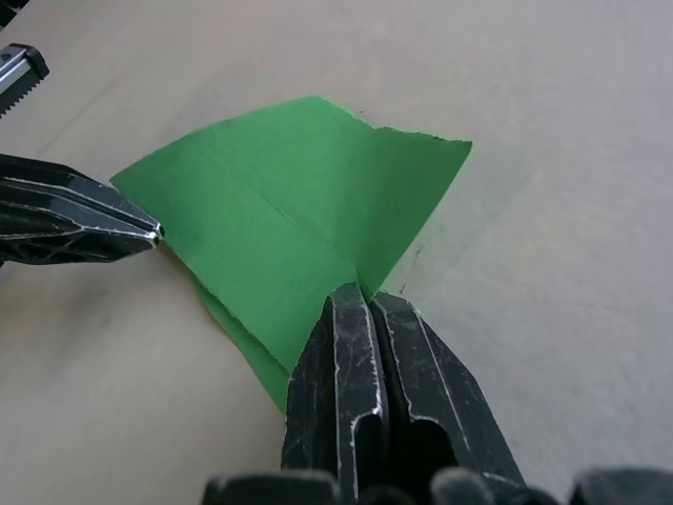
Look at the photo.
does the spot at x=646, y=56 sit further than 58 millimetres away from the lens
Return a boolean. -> True
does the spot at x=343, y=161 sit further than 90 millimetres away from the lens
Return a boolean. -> True
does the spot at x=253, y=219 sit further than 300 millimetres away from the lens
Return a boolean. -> False
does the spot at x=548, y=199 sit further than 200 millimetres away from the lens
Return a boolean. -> False
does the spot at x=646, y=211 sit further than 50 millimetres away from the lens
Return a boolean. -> True
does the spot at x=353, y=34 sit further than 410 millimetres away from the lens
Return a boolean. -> False
